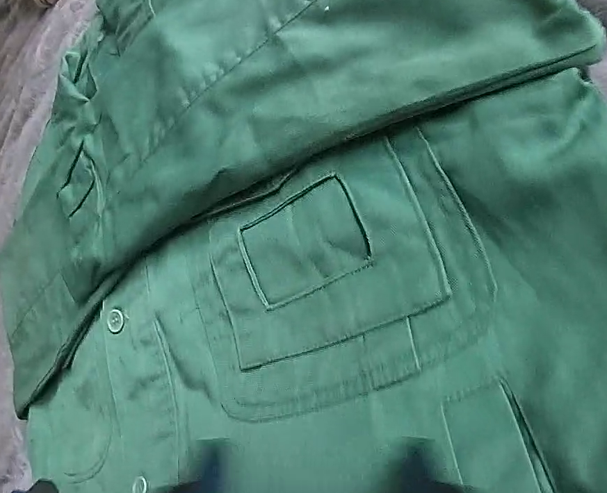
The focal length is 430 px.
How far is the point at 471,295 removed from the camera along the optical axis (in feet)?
0.402

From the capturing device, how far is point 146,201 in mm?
209

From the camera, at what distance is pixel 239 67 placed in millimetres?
194

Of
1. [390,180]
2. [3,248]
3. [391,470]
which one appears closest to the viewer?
[391,470]

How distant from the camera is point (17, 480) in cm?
36.4

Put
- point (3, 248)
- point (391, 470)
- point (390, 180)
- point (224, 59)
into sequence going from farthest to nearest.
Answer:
point (3, 248), point (224, 59), point (390, 180), point (391, 470)

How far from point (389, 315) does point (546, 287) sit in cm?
5.2

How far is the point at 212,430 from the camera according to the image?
0.554 ft

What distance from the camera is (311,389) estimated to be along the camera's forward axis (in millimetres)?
146

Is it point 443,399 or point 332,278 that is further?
point 332,278

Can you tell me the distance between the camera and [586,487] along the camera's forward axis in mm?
77

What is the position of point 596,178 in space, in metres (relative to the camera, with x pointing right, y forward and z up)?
(0.083, 0.102, 0.025)

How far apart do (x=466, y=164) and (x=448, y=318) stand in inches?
1.98

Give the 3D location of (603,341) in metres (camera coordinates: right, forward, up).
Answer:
(0.079, 0.090, -0.021)

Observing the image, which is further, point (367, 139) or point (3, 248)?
point (3, 248)

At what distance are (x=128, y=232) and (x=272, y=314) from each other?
101 millimetres

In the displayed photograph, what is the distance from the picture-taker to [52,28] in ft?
1.512

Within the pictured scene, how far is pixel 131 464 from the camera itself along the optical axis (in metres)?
0.202

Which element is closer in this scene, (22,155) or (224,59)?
(224,59)

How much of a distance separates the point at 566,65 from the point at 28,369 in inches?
17.21

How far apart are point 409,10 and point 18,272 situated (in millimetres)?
413

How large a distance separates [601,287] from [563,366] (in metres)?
0.024

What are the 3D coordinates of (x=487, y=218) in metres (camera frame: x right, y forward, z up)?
(0.056, 0.124, 0.011)
